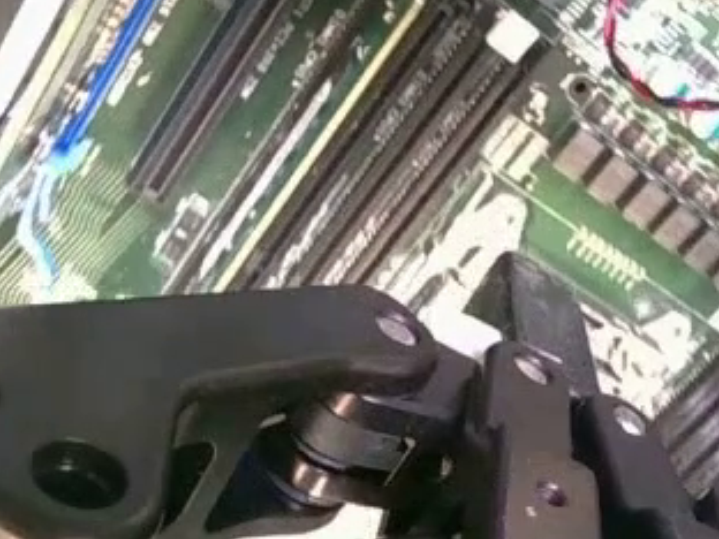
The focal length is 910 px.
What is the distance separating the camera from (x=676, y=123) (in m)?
0.198

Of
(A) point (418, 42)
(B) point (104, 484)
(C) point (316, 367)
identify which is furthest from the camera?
(A) point (418, 42)

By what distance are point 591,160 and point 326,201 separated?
0.058 metres

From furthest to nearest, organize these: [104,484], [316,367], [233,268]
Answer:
[233,268] > [316,367] > [104,484]

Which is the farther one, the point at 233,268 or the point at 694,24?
the point at 233,268

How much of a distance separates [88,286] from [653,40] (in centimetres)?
13.5

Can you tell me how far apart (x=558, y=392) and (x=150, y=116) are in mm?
118

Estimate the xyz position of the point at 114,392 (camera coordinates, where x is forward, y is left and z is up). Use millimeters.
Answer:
(80, 20, -11)

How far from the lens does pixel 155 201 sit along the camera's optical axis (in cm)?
20.5

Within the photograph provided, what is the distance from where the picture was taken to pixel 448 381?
11.6 centimetres

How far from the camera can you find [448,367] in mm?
118

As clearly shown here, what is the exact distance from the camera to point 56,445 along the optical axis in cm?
7.3

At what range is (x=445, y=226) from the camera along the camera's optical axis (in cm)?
20.8

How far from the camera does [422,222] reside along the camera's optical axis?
0.208 meters

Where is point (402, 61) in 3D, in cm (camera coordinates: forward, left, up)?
(18.7, -0.9, 4.2)

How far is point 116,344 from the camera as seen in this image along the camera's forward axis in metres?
0.086

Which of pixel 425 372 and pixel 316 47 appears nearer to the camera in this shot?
pixel 425 372

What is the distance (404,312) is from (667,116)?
0.358 ft

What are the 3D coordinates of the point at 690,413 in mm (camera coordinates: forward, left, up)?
(236, -89, -39)

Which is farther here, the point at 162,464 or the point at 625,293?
the point at 625,293

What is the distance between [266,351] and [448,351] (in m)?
0.034

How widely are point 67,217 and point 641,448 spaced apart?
140 mm

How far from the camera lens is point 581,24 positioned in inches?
7.39
